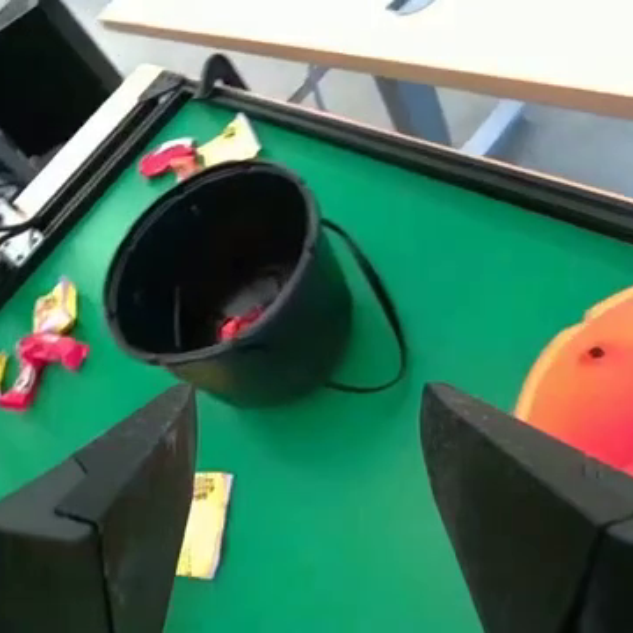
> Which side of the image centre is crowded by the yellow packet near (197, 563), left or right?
left
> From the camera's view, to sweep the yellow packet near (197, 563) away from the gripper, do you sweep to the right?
no
